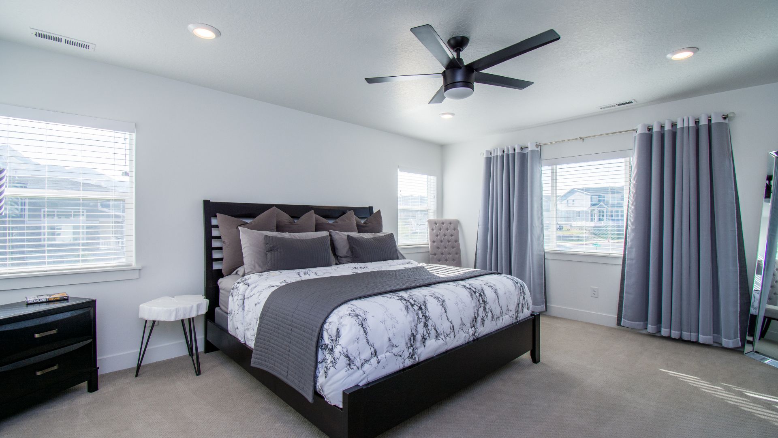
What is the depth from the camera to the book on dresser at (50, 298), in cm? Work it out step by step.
Edge pixels: (25, 300), (68, 295)
True span across the line of sight: about 29.1 cm
Span in pixels = sqrt((68 - 25)^2 + (300 - 295)^2) = 43 px
Focal length: about 350 px
Depth = focal length * true span / span in pixels = 350 * 29.1 / 43 = 236.9 cm
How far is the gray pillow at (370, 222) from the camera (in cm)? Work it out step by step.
Edge pixels: (356, 221), (382, 221)
True span across the line of sight: about 31.7 cm
Span in pixels = 382 - 356 = 26 px
Depth = focal length * true span / span in pixels = 350 * 31.7 / 26 = 426.7 cm
